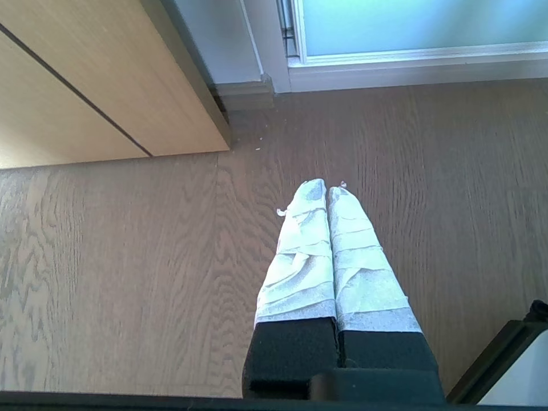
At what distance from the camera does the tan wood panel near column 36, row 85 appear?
513 mm

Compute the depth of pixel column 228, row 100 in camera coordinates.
755 mm

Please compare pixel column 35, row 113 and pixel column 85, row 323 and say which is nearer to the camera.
Pixel column 35, row 113

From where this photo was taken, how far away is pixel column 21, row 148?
703 mm

